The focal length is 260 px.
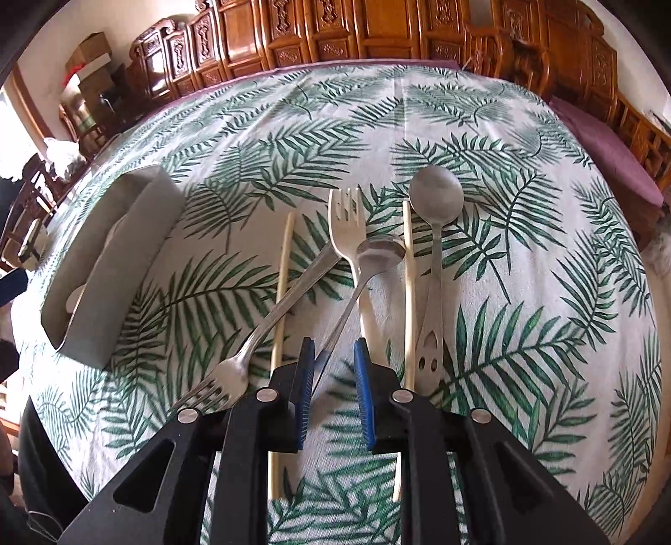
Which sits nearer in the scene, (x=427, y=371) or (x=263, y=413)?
(x=263, y=413)

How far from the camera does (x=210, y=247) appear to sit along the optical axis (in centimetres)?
19.7

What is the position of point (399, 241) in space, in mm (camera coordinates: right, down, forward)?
(43, -27, 166)

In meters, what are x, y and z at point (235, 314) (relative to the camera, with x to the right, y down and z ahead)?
(-0.065, 0.021, 0.163)

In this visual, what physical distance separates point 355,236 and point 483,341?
0.347ft

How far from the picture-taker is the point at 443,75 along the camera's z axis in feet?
1.11

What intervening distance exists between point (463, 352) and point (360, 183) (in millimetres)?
153

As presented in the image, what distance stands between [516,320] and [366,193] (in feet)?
0.48

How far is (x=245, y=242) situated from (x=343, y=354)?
11.5 centimetres

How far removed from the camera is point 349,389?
13.1cm

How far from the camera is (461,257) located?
15.8cm

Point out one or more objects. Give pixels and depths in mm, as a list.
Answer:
- chopsticks (283, 273): 171 mm
- big spoon (436, 197): 174 mm
- white cloth (524, 260): 148 mm
- plastic fork (346, 222): 175 mm

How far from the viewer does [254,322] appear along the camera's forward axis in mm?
158

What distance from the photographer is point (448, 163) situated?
20.4 cm

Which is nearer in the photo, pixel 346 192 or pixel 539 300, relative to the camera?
pixel 539 300

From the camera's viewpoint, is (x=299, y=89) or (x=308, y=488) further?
(x=299, y=89)

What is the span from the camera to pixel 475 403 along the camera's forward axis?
0.11m

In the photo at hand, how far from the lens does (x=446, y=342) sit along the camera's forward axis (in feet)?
0.44
